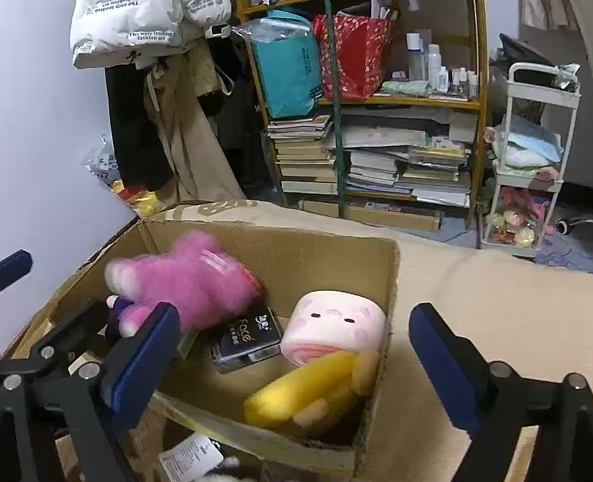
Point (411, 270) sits 0.32 metres from the camera.
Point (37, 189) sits 0.80 metres from the camera.
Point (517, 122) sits 0.64 metres from the camera.
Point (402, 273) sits 0.32 metres from the camera.
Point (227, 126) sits 1.02 metres from the camera.
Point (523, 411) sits 0.05 metres from the camera.
